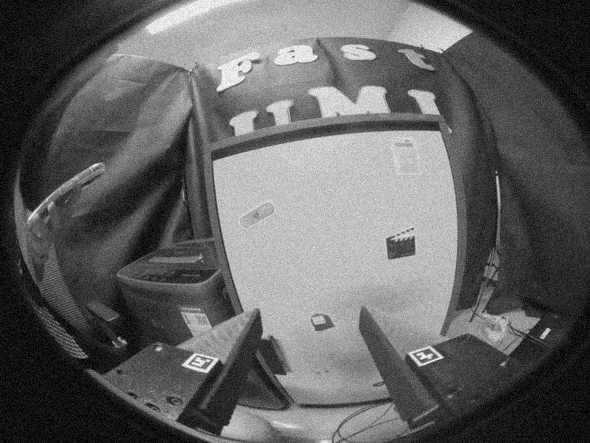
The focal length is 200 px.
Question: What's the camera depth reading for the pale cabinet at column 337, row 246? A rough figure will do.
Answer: 24 cm

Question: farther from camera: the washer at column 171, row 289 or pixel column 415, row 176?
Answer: The washer at column 171, row 289

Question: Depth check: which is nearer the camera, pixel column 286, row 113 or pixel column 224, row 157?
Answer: Pixel column 224, row 157

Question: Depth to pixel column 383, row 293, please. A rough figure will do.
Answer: 24 cm

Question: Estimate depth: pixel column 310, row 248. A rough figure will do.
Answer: 25 cm

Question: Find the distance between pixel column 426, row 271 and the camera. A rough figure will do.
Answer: 22 cm

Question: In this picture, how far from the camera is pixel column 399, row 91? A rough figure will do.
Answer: 62 cm

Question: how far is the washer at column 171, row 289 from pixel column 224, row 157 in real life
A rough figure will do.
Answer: 29 cm

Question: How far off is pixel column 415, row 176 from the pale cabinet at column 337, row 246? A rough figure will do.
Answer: 15 cm

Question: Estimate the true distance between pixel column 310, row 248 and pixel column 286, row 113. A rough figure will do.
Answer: 72 cm

